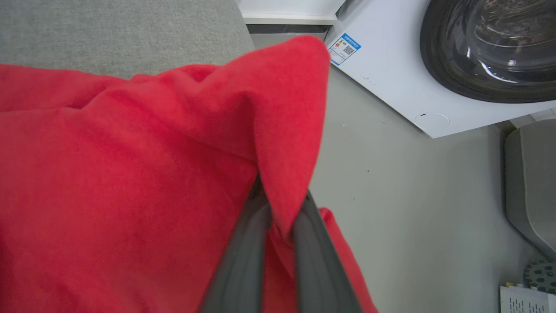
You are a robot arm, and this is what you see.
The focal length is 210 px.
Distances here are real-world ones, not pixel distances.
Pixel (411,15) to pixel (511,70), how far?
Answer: It comes to 10.1 in.
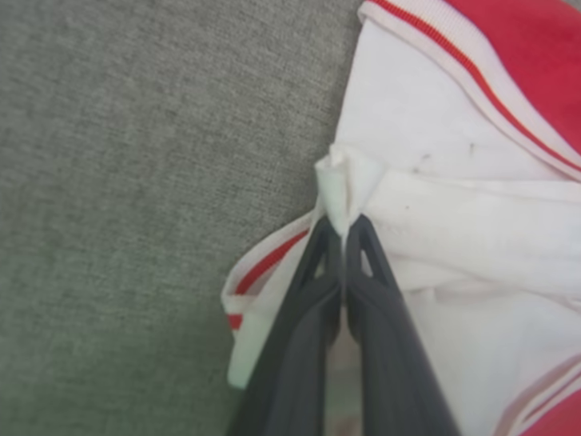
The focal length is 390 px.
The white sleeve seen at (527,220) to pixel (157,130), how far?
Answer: It comes to 4.4 in.
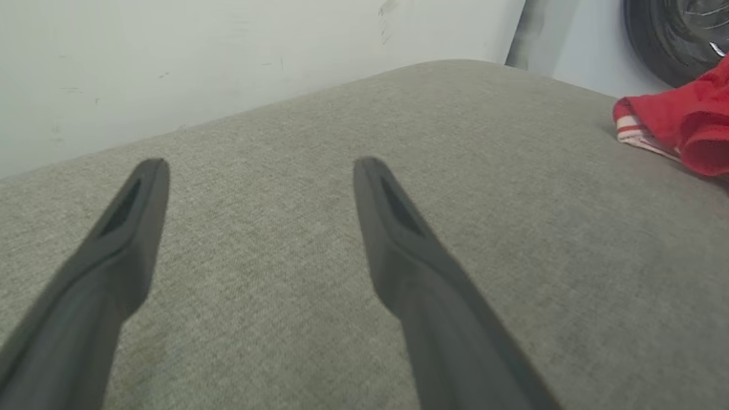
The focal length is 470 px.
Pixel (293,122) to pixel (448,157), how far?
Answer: It comes to 3.9 in.
